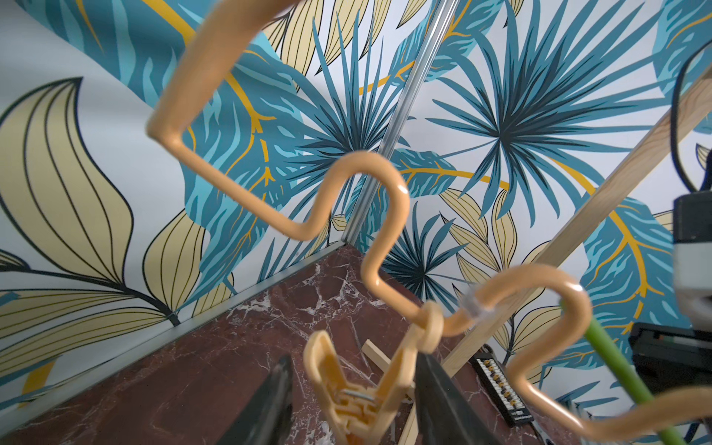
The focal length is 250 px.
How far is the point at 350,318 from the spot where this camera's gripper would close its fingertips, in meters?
0.505

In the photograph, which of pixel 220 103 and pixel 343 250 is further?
pixel 343 250

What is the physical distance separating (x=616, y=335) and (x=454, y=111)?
0.615 meters

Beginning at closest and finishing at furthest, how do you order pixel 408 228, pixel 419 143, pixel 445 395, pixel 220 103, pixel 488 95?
pixel 445 395 < pixel 220 103 < pixel 488 95 < pixel 419 143 < pixel 408 228

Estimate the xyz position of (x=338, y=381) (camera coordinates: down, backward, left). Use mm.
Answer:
(63, -104, 7)

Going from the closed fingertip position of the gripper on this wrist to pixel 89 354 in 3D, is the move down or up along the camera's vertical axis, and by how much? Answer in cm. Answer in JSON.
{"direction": "down", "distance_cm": 11.4}

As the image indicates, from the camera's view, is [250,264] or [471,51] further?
[471,51]

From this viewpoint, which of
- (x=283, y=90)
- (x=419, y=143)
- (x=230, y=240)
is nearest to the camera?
(x=283, y=90)

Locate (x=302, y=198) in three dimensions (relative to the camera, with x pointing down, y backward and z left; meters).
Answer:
(-0.047, -0.558, 0.118)

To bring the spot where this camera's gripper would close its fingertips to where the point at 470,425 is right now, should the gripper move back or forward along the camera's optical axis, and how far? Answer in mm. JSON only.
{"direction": "back", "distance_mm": 34}

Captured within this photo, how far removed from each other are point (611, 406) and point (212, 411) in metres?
0.882

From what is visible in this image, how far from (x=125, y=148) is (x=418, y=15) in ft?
1.967

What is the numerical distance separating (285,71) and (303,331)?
432mm

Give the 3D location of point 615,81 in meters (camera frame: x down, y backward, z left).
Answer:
(-0.255, -0.483, -0.506)

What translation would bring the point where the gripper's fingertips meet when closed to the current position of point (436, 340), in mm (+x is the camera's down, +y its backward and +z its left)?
(-5, -5, -32)

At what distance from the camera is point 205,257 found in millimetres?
410

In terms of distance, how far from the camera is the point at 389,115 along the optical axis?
688 millimetres

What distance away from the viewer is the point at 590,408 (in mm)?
631

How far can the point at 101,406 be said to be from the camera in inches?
11.99

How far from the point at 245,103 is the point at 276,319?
14.47 inches

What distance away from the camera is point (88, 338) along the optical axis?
0.317m

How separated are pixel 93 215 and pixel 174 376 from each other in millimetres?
236

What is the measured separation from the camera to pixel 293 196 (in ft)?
1.732

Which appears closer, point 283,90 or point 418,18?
point 283,90

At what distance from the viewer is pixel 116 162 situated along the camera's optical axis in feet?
0.831

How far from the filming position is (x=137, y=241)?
30.9 cm

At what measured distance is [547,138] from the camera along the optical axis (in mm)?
555
